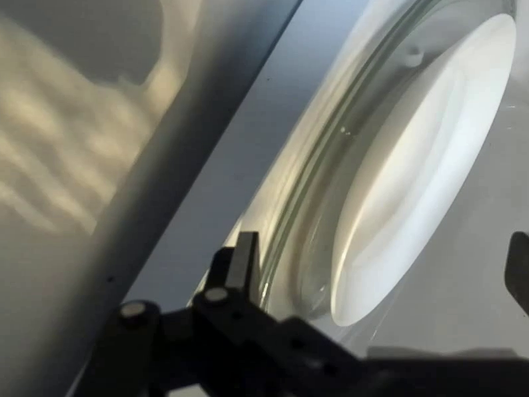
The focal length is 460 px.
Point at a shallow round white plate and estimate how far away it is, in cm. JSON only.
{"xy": [429, 140], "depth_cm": 28.8}
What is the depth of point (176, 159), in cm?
18.8
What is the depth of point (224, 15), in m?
0.172
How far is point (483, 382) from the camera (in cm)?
8.1
